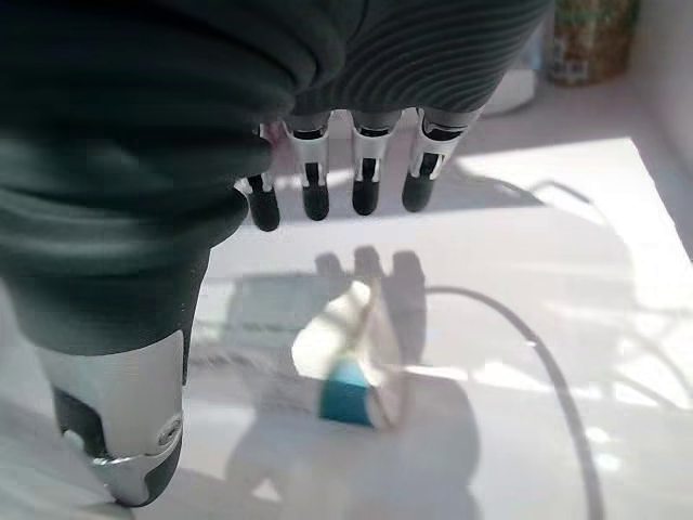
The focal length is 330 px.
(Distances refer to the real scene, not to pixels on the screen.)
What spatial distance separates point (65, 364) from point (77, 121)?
1.70 inches

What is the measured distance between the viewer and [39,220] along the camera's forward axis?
4.8 centimetres

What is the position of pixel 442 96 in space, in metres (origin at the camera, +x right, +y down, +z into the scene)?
(0.026, -0.042, 0.085)

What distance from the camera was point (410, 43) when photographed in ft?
0.22

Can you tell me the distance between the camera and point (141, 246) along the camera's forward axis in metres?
0.05

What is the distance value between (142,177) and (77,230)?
13 millimetres

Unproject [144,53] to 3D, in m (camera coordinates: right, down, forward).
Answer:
(-0.024, -0.026, 0.041)

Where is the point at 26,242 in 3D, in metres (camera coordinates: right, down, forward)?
(-0.045, -0.003, 0.048)

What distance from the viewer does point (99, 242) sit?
0.165 feet

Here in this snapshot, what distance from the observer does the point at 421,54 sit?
7.1 centimetres

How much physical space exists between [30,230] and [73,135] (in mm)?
16

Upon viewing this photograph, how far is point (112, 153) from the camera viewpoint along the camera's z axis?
0.147ft

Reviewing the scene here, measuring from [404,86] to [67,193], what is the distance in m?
0.07

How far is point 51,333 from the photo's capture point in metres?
0.06

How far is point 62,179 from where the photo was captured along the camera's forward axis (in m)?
0.04

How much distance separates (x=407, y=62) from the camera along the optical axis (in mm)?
73

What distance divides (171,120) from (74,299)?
33 mm

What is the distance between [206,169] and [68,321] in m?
0.03

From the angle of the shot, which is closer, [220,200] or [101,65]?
[101,65]
